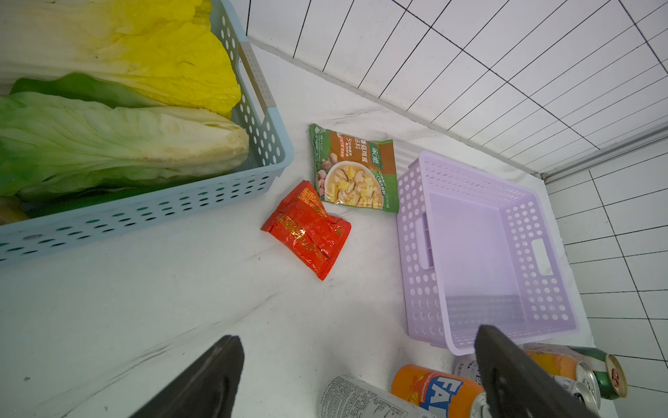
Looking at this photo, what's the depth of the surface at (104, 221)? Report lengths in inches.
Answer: Around 7.3 inches
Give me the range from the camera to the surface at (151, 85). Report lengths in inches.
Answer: Around 8.2 inches
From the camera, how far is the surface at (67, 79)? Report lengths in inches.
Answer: Around 7.3 inches
